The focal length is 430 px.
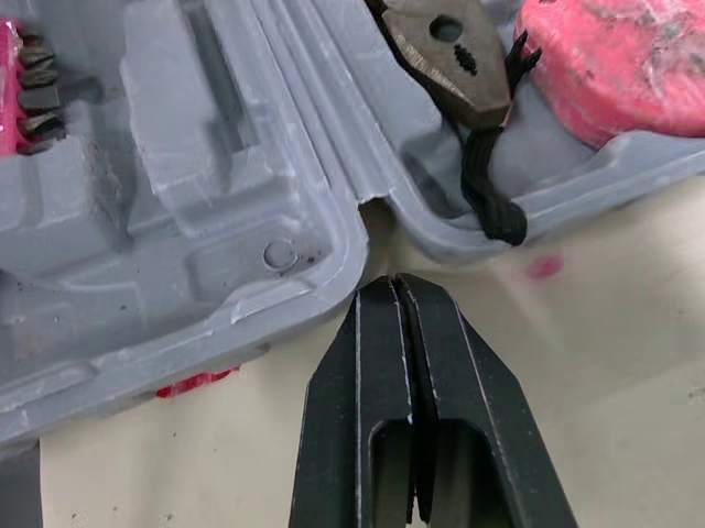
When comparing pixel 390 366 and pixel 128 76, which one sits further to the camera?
pixel 128 76

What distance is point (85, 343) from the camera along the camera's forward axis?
96 millimetres

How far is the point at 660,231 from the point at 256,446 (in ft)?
0.358

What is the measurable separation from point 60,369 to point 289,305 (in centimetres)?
4.3

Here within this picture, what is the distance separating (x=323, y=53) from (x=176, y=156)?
4.5 centimetres

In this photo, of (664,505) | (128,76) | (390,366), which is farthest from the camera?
(128,76)

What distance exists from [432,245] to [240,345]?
0.043m

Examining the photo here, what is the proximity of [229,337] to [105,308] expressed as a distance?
1.56 inches

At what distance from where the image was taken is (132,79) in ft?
0.362

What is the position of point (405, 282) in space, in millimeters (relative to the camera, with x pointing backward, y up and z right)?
(-91, -4, 11)

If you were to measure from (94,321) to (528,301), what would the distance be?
10.1 centimetres

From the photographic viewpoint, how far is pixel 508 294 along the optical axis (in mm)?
103

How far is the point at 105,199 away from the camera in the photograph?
0.102 meters

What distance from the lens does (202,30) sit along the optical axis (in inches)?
4.97

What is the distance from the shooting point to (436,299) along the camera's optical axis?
0.085 meters

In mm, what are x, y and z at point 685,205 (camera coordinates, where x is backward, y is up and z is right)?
(-108, 15, 84)

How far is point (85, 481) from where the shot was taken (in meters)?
0.091

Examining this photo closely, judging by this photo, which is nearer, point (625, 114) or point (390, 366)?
point (390, 366)

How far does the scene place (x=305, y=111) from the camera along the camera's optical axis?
10.3 cm

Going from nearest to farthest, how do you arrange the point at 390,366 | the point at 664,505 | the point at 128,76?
1. the point at 390,366
2. the point at 664,505
3. the point at 128,76

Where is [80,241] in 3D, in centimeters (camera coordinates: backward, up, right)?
(-9.9, 0.5, -6.3)

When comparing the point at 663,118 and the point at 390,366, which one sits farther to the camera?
the point at 663,118

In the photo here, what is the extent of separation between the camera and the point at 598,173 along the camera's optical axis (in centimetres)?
9.5
